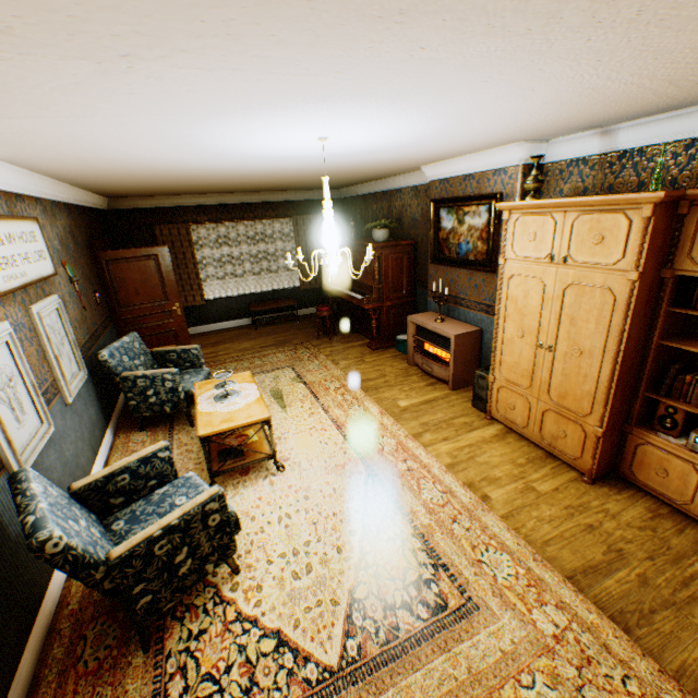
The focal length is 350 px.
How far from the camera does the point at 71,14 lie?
106 cm

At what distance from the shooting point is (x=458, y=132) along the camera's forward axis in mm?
3143

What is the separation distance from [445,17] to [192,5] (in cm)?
84

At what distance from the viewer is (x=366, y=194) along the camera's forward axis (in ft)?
26.7

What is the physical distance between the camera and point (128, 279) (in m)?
6.19

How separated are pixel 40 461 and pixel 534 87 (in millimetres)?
4420

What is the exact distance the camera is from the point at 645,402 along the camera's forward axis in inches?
124

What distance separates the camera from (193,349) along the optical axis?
16.8 ft

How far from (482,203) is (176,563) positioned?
4.95 metres

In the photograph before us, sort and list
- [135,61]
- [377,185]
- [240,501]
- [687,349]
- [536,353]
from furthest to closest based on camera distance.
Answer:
[377,185]
[536,353]
[240,501]
[687,349]
[135,61]

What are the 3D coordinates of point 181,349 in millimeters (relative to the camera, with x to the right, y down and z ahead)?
(-2449, 8, 5105)

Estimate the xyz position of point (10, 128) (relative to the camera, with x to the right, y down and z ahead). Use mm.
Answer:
(-2058, -1342, 2121)

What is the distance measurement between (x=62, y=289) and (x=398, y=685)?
16.2 ft

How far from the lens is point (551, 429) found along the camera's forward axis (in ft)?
12.1

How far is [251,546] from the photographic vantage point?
2.93 metres

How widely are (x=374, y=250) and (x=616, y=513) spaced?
5.07 metres

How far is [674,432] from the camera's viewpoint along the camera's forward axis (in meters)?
2.99

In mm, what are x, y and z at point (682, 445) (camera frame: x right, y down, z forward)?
(2769, 802, 2900)

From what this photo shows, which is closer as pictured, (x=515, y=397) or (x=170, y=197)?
(x=515, y=397)

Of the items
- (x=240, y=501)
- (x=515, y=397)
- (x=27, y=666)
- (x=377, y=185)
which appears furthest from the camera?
(x=377, y=185)

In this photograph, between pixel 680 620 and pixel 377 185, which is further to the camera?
pixel 377 185

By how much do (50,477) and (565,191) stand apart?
5824 mm

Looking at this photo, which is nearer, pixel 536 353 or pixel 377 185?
pixel 536 353
